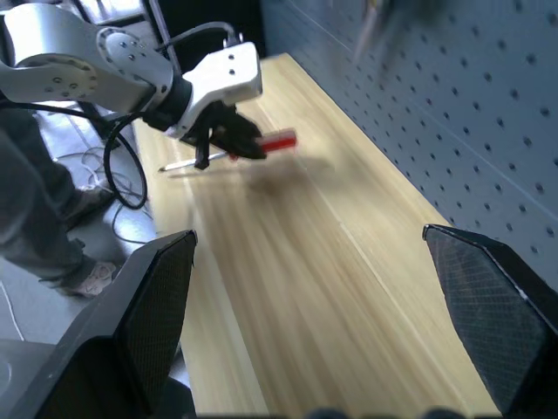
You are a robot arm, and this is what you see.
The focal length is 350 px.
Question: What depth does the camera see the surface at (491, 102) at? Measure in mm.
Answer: approx. 248 mm

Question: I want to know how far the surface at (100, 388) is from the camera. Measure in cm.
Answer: approx. 6.1 cm

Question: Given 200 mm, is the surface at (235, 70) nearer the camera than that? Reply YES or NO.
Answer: NO

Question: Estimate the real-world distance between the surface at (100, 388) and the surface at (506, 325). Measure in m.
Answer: approx. 0.079 m

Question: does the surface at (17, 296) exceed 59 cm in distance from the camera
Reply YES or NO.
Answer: YES

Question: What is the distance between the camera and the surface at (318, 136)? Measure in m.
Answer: approx. 0.460 m

